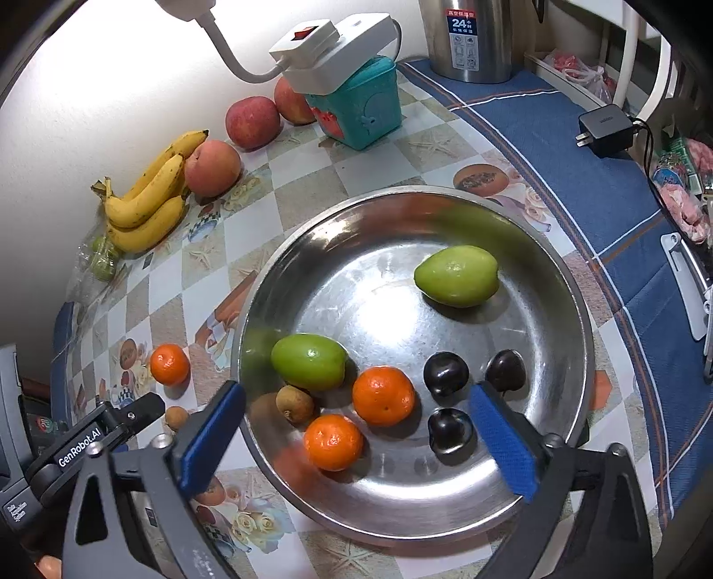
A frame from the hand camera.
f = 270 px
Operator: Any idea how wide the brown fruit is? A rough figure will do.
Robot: 3 cm
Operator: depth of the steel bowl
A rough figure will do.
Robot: 14 cm
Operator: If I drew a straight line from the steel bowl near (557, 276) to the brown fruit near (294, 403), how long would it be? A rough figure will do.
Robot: 19 cm
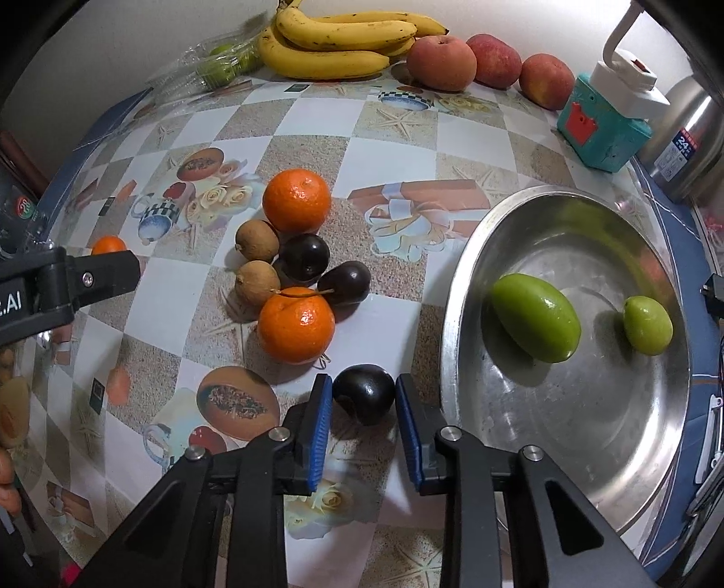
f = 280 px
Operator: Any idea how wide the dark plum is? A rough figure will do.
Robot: 3 cm
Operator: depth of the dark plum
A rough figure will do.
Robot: 11 cm
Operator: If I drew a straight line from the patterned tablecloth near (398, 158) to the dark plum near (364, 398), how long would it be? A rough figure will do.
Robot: 16 cm
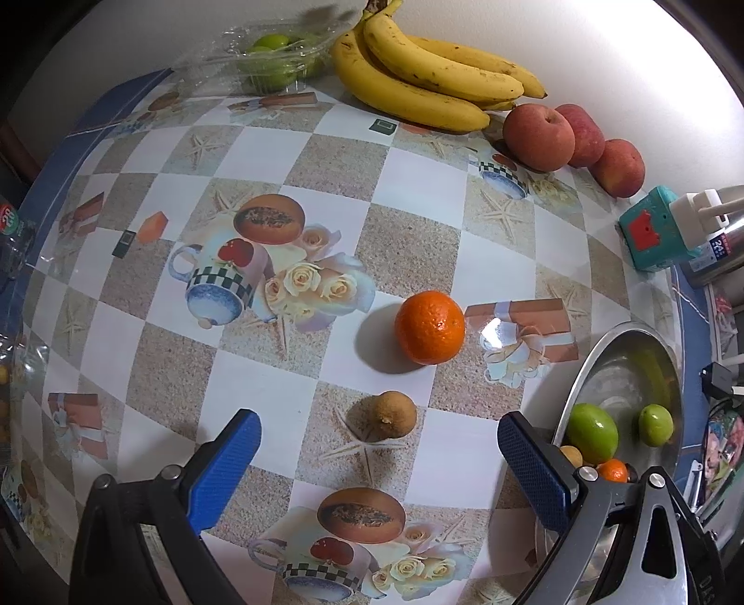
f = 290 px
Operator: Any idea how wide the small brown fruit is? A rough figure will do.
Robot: 2 cm
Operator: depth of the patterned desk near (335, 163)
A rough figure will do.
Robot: 19 cm
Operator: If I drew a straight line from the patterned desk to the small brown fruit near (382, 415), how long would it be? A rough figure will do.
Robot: 18 cm
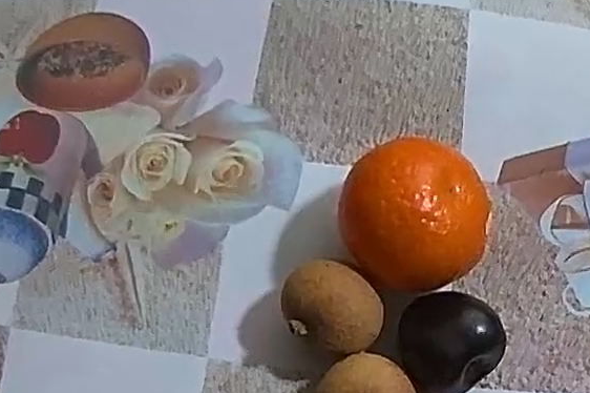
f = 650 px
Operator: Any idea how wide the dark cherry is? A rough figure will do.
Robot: 3 cm
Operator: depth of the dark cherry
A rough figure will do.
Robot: 16 cm
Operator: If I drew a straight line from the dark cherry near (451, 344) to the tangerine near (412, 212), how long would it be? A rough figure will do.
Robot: 3 cm
